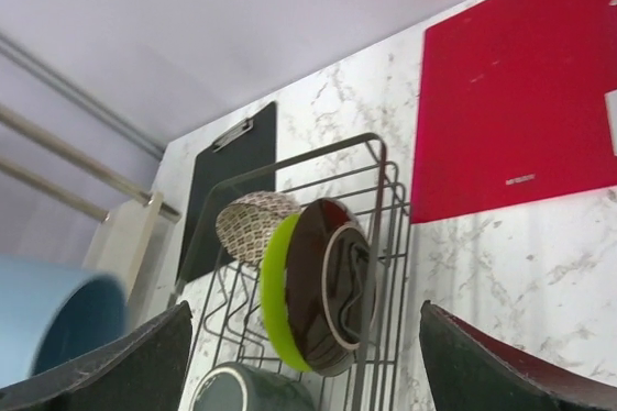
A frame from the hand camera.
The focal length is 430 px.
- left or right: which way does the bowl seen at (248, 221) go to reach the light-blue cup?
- Left.
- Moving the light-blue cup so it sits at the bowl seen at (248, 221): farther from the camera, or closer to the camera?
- Farther.
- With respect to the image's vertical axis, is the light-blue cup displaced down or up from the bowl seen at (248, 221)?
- Down.
